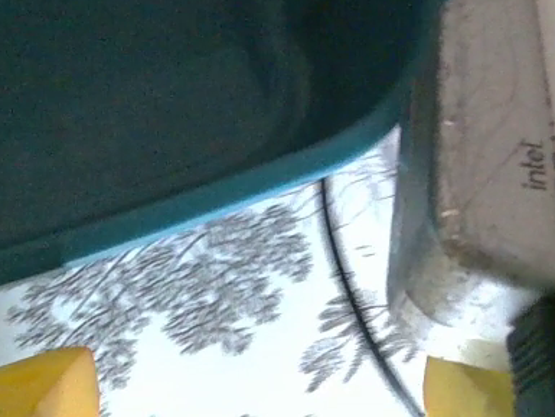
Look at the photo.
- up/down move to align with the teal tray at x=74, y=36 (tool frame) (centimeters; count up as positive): 3.4
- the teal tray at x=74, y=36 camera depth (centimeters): 16.6
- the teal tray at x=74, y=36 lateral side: left
